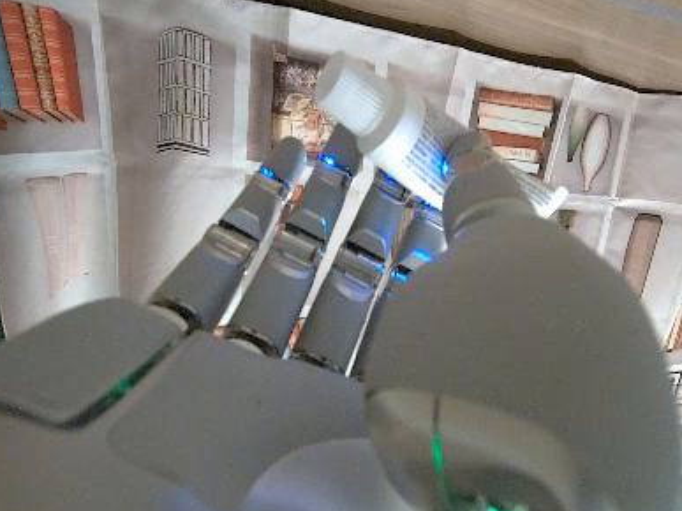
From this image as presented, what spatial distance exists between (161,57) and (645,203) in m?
0.845

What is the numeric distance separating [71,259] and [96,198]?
0.078 metres

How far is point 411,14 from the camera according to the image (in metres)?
0.521

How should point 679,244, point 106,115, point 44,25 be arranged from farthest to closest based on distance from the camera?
point 679,244 → point 106,115 → point 44,25

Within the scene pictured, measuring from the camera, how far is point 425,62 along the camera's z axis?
0.562m

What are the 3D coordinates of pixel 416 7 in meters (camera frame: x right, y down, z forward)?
(0.097, -0.289, 0.496)

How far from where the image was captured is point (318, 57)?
52.9 cm

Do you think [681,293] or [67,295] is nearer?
[67,295]

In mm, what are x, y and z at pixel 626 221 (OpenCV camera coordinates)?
(557, -62, 727)

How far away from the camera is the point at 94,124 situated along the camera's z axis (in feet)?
1.642

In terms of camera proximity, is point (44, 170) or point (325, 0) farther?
point (325, 0)

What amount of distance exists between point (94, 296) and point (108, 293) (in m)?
0.017

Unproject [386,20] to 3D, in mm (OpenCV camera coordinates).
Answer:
(65, -299, 542)

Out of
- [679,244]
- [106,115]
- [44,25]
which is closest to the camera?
[44,25]

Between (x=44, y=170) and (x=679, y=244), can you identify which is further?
(x=679, y=244)

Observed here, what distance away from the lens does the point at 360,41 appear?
0.539 m

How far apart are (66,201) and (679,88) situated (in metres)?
0.956

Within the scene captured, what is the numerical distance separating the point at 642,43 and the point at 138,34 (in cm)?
63.8

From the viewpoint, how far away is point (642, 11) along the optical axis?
406 millimetres

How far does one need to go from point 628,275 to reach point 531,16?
0.548m

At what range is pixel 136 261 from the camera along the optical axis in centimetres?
53.7

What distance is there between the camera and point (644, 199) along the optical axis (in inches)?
28.17

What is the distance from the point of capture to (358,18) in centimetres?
53.9
